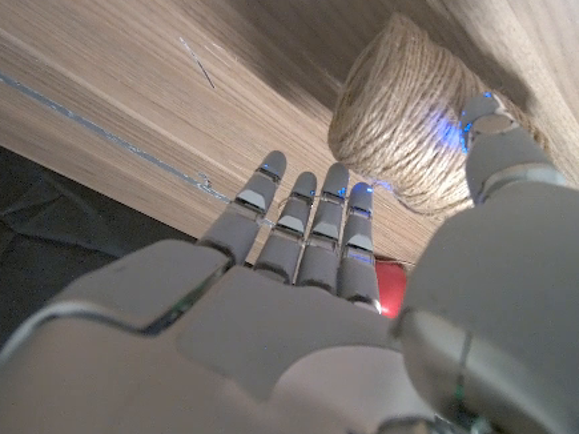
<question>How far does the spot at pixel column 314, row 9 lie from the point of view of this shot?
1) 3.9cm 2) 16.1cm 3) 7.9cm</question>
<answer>2)</answer>
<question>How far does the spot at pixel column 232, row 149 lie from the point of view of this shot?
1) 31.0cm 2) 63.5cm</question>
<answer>1)</answer>
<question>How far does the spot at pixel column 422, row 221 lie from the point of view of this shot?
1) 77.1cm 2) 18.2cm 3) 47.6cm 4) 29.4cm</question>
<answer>4)</answer>
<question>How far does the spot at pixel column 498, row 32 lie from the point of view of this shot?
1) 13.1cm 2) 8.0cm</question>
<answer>1)</answer>
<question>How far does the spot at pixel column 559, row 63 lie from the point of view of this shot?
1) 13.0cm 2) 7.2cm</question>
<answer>1)</answer>
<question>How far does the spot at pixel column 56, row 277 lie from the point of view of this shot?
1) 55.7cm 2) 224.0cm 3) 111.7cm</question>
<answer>1)</answer>
